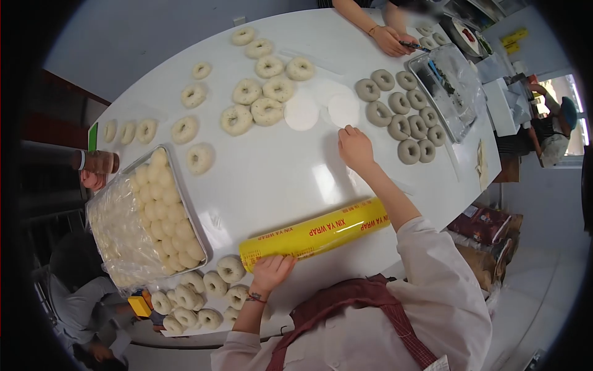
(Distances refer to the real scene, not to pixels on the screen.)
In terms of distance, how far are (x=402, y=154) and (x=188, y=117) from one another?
2.272ft

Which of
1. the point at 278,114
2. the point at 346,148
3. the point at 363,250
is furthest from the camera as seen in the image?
the point at 363,250

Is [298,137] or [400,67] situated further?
[400,67]

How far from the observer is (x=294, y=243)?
452 millimetres

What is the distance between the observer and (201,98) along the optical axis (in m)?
0.464

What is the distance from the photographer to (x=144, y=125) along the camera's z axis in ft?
1.407

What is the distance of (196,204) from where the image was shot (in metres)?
0.492

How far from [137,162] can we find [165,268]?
35.6 cm

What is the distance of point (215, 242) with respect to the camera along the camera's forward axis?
51.6cm

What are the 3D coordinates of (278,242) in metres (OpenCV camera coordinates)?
(-0.072, 0.135, 0.454)

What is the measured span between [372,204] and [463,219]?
160.5 centimetres

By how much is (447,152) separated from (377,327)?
71.2 centimetres

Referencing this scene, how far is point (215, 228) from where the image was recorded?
511mm

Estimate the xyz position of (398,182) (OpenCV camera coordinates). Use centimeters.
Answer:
(31.3, -2.0, 59.6)

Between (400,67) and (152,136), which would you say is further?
(400,67)

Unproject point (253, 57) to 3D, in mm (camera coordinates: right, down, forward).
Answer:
(-169, -409, 476)

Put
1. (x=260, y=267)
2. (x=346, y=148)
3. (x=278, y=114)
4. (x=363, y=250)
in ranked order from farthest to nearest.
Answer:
(x=363, y=250)
(x=278, y=114)
(x=346, y=148)
(x=260, y=267)

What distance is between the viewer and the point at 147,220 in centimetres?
43.9

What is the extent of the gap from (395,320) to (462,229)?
181.6cm

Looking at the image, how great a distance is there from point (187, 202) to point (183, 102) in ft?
1.008

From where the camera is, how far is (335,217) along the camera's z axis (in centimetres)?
48.1

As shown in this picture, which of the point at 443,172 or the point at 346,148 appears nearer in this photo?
the point at 346,148

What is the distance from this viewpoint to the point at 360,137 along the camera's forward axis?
0.443 metres
